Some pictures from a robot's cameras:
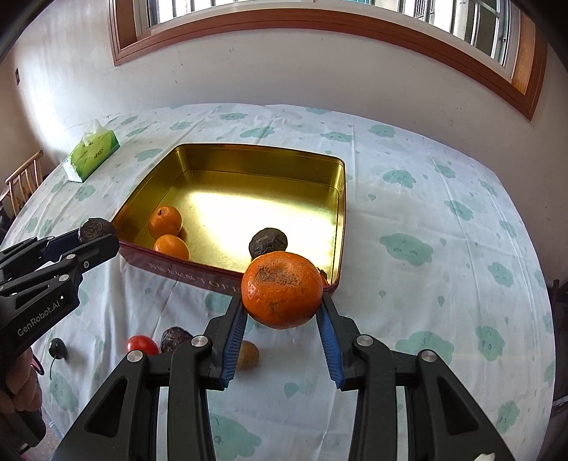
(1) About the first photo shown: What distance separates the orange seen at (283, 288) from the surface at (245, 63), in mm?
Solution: I'd say 694 millimetres.
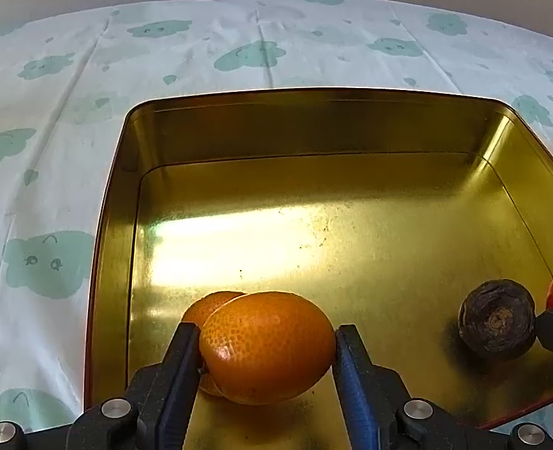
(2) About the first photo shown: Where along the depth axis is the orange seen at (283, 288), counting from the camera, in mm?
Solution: Approximately 97 millimetres.
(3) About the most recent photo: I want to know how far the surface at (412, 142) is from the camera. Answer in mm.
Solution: Maybe 241 millimetres.
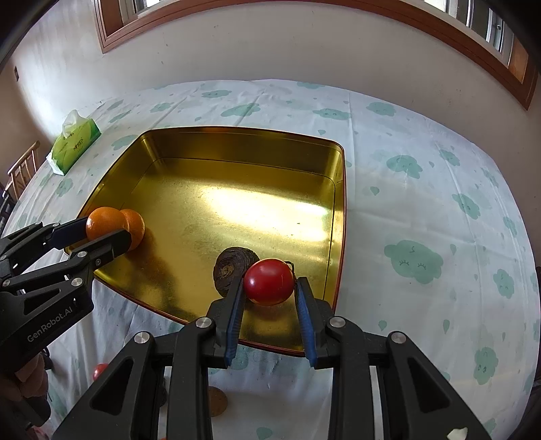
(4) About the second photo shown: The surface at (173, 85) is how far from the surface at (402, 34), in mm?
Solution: About 261 millimetres, straight-line.
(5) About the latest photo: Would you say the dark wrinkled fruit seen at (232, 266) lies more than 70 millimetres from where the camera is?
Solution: yep
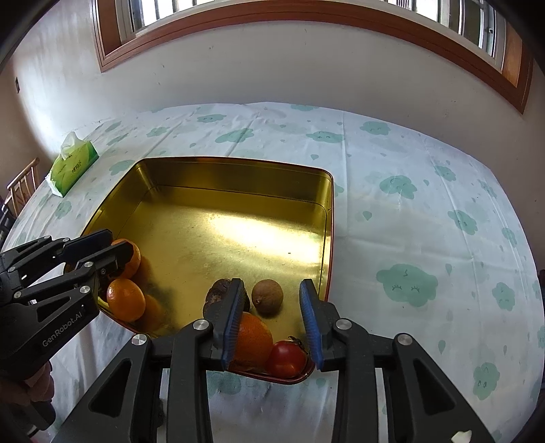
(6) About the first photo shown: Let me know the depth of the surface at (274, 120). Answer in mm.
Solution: Estimated at 436 millimetres.
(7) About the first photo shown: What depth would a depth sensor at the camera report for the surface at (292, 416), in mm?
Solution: That's 130 millimetres.
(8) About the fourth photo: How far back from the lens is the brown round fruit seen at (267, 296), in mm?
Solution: The brown round fruit seen at (267, 296) sits about 152 millimetres away.
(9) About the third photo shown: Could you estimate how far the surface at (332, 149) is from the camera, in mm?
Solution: Close to 180 millimetres.
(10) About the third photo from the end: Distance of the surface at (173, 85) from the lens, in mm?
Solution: Depth: 294 millimetres.
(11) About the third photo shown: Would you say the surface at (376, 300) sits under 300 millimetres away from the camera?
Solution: yep
